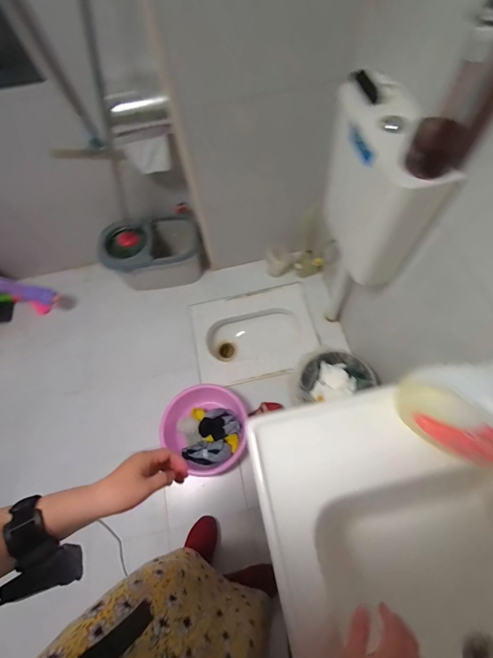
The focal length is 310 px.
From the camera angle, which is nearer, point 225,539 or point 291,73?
point 225,539

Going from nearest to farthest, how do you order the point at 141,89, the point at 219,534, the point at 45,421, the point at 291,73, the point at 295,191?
the point at 141,89 < the point at 219,534 < the point at 291,73 < the point at 45,421 < the point at 295,191

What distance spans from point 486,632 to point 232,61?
151.6 cm

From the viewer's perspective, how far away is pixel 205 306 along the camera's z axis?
153.3 centimetres

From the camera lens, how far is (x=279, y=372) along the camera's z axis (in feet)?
4.47

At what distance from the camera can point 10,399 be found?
147.1 centimetres

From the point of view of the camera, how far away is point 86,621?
50.4 centimetres

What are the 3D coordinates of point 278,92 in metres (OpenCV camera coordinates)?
(0.134, -0.979, 1.283)

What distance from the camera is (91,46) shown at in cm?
78.7

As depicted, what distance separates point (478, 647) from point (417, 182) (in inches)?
30.39

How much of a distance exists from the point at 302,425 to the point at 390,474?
135 millimetres

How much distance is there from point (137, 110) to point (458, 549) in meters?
1.32

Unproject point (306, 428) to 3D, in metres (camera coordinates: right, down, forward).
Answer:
(0.087, 0.144, 0.450)

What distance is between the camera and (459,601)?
49.8 centimetres

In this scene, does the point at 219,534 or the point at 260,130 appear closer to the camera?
the point at 219,534

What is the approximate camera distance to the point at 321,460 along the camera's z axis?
0.43 meters

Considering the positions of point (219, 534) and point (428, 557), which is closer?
point (428, 557)

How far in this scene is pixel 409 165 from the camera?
0.58 meters

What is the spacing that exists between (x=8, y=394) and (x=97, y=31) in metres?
1.48

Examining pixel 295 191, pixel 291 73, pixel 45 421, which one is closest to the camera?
pixel 291 73

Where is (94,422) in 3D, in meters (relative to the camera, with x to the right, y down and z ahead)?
(-0.813, 0.499, 1.655)

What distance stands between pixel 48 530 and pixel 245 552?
921mm

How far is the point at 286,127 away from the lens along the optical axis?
4.755 ft
